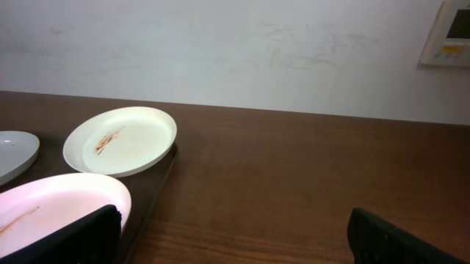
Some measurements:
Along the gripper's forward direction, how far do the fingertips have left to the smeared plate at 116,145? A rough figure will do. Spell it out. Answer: Thirty-one centimetres.
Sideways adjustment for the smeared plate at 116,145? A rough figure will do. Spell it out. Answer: Left by twenty-two centimetres.
